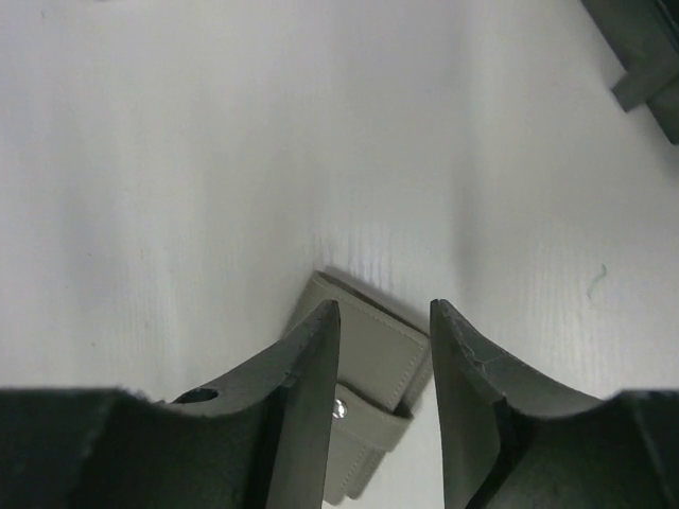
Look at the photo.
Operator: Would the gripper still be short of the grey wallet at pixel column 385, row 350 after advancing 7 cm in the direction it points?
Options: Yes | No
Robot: No
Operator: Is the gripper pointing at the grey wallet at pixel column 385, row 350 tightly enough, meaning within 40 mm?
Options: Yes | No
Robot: No
